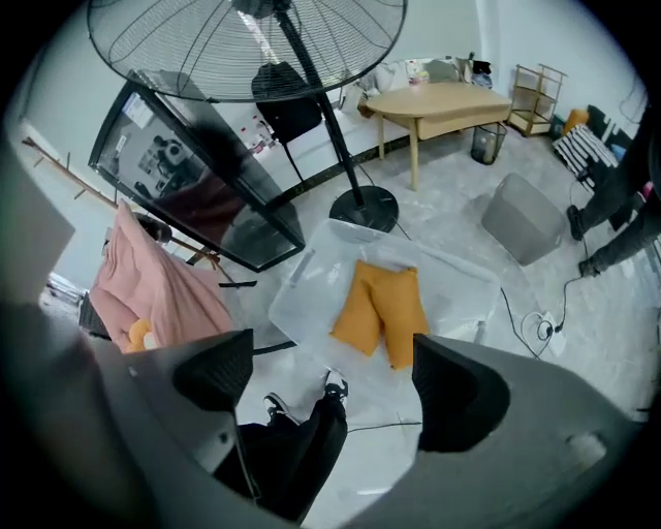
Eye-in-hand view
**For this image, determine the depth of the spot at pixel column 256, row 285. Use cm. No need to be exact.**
I'd estimate 97 centimeters.

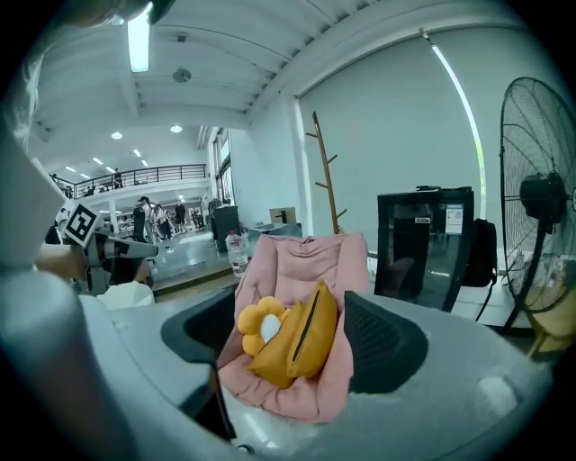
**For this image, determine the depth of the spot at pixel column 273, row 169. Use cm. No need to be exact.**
I'd estimate 188 centimeters.

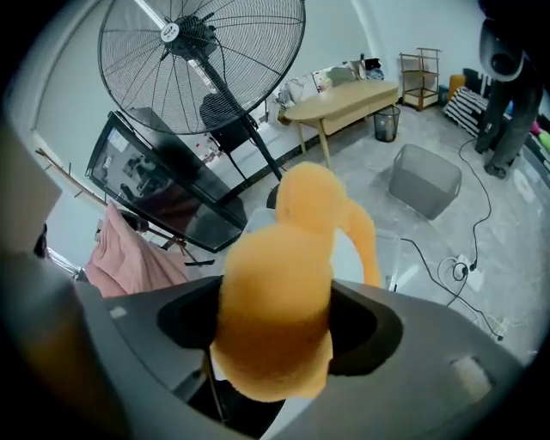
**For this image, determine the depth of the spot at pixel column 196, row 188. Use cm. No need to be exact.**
I'd estimate 60 centimeters.

